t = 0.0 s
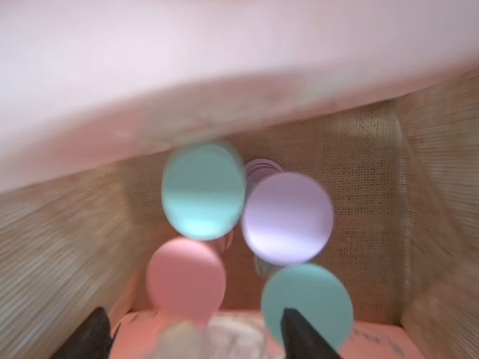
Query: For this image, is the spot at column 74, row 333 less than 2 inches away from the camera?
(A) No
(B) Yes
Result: (A)
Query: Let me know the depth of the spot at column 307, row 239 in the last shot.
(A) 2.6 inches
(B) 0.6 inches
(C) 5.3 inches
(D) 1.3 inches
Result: (C)
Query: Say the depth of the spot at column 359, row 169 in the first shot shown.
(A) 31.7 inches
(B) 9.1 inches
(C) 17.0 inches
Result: (B)
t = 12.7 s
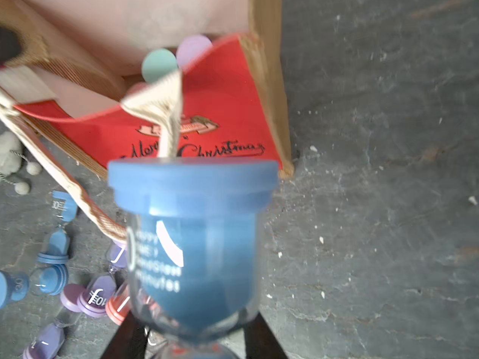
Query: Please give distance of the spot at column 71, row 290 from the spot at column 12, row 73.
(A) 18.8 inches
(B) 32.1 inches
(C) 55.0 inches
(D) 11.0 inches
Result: (D)
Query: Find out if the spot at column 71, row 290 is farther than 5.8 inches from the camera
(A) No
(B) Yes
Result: (B)
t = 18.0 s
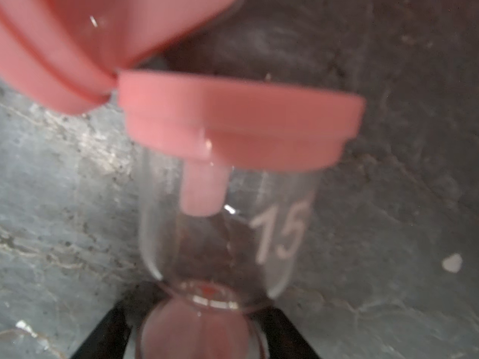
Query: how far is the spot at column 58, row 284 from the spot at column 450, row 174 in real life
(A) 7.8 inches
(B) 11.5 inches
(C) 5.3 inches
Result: (C)
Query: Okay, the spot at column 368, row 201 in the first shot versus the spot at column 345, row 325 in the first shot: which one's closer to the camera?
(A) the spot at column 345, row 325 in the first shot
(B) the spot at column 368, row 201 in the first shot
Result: (A)
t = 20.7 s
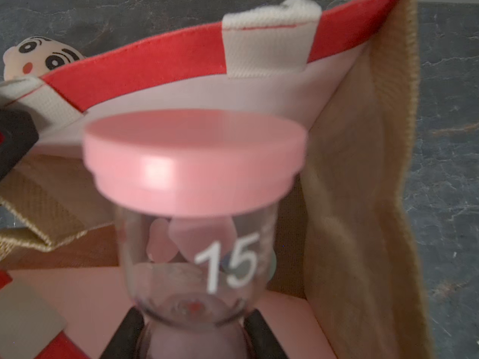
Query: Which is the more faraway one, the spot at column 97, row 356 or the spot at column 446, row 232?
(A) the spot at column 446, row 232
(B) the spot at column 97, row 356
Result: (A)
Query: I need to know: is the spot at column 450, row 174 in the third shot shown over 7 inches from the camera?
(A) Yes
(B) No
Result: (B)
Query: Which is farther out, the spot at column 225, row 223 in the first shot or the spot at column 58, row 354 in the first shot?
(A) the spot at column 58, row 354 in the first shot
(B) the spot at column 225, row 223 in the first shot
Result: (B)
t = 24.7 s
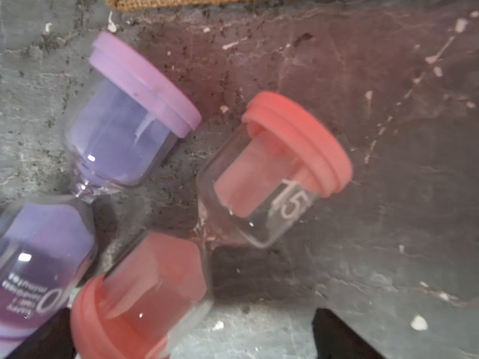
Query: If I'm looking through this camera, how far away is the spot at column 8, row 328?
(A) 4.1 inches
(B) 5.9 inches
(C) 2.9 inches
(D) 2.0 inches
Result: (C)
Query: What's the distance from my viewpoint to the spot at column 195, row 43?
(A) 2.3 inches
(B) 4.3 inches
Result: (B)
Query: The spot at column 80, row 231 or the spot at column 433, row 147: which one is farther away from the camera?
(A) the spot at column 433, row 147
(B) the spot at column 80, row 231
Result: (A)
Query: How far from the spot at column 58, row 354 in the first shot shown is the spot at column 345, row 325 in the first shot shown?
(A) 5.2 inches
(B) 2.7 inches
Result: (A)
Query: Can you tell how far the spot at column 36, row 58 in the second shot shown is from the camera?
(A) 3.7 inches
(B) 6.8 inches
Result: (B)
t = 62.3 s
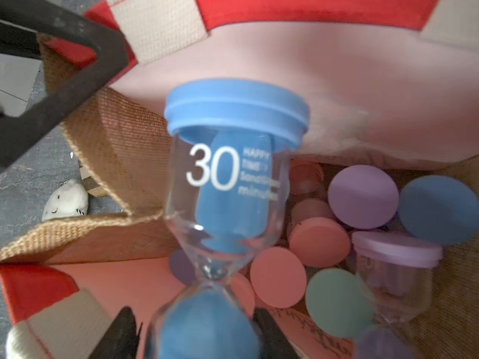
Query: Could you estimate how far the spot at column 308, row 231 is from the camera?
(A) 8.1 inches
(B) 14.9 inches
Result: (A)
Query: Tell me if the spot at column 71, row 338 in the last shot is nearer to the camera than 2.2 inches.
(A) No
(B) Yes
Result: (A)
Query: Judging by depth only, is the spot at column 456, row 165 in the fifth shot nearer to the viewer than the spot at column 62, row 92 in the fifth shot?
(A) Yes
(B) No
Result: (B)
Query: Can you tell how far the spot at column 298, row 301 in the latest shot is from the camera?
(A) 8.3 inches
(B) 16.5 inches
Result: (A)
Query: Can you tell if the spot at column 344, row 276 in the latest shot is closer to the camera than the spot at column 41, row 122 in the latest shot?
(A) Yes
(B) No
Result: (B)
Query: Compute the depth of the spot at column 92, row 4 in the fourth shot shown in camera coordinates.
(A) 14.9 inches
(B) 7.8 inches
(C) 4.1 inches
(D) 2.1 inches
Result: (A)
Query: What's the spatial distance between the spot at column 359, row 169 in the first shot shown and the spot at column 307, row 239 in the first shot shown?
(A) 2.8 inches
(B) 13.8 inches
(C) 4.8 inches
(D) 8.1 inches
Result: (C)
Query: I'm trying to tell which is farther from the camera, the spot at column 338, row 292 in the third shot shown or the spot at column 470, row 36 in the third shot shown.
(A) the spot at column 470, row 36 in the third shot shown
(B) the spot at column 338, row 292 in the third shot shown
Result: (B)
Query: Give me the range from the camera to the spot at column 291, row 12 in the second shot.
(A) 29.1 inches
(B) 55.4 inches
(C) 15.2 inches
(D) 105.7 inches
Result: (C)
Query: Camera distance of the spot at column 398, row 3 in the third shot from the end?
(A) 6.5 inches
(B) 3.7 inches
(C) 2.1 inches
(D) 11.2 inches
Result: (B)
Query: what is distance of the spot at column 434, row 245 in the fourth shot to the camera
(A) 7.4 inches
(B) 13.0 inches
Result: (B)
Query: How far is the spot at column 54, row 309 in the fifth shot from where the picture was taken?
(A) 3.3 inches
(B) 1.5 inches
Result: (A)
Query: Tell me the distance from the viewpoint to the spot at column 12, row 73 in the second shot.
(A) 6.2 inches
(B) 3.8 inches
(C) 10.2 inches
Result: (A)
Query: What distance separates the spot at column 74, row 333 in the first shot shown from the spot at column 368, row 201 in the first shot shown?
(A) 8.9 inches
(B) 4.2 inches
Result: (A)
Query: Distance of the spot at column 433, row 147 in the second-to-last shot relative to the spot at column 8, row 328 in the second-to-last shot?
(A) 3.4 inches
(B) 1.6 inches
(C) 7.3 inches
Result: (C)
